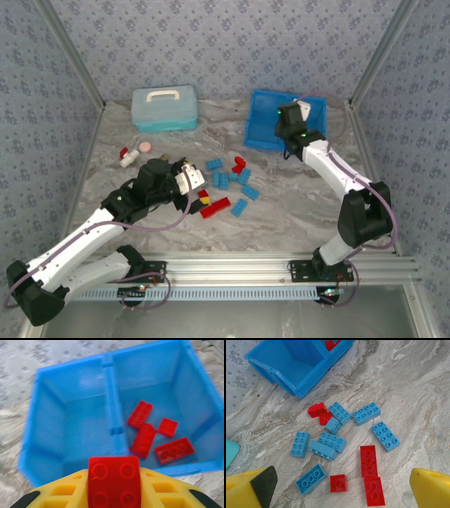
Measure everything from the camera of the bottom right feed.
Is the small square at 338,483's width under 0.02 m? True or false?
False
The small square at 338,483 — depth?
27.5 cm from the camera.
